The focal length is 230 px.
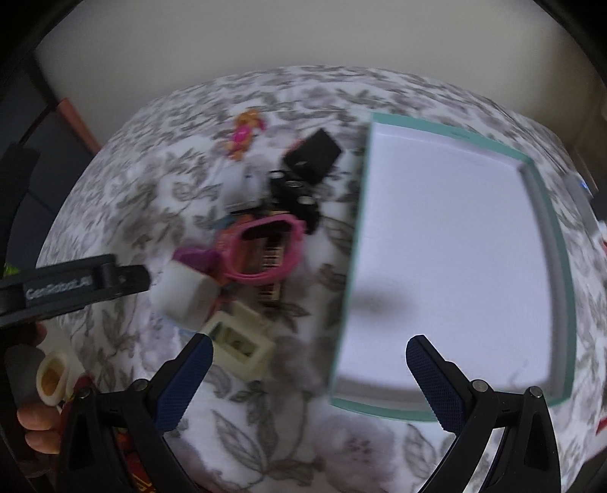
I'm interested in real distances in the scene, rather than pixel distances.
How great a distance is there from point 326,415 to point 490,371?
136 millimetres

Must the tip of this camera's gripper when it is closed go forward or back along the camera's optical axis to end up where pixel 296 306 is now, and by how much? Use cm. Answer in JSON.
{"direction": "forward", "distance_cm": 5.2}

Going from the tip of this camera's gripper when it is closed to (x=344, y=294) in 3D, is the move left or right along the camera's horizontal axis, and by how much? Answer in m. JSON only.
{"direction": "right", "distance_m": 0.028}

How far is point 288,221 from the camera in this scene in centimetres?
17.0

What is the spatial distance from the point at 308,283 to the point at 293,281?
0.49 inches

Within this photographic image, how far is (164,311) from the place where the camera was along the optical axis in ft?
0.480

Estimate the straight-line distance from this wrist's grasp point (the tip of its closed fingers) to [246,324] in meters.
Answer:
0.056

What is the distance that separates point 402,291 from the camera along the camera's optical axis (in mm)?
170

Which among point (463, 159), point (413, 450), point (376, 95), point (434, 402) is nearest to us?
point (434, 402)

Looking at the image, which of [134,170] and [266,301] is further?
[134,170]

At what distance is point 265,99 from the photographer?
1.068 feet

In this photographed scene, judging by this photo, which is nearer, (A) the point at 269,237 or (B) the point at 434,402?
(B) the point at 434,402

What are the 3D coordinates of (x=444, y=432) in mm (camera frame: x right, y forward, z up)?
(104, 121, -126)

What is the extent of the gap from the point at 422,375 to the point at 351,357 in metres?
0.076

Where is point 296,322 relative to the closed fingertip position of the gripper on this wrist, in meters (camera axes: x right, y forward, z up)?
(-0.010, 0.047, -0.006)

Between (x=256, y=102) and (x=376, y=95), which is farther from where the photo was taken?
(x=256, y=102)

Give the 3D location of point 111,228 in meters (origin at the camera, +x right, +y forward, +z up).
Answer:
(-0.305, 0.265, 0.061)

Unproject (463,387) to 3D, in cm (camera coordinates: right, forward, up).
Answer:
(5.5, 6.1, -4.3)

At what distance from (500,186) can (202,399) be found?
0.380m

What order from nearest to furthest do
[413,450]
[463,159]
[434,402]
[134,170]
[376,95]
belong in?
[434,402] → [413,450] → [463,159] → [376,95] → [134,170]

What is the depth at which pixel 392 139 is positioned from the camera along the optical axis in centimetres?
23.8

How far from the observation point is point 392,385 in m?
0.144

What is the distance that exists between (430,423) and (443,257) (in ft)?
0.444

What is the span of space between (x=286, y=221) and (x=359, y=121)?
0.671 feet

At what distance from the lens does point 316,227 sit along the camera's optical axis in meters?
0.206

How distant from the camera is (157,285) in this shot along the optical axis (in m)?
0.153

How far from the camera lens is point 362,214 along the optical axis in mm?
170
